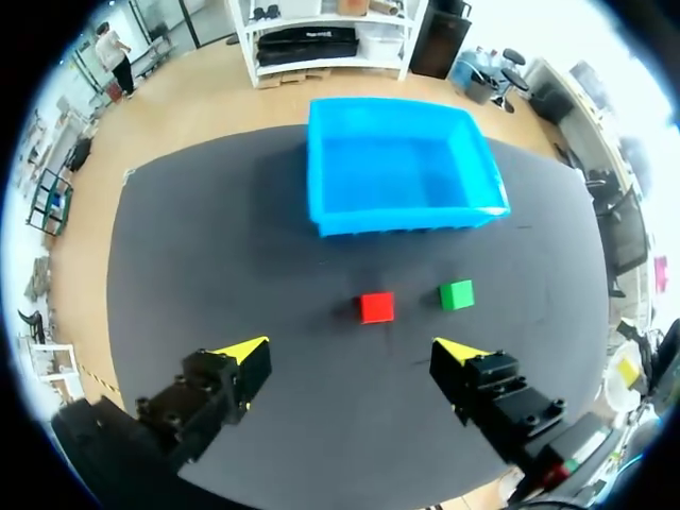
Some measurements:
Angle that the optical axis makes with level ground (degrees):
77
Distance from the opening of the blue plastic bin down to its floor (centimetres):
6.9
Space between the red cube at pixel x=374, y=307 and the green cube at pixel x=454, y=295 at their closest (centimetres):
6.8
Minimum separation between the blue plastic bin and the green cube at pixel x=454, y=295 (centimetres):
6.3
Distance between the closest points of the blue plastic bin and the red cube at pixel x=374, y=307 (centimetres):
6.4
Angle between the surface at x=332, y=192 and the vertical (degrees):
88
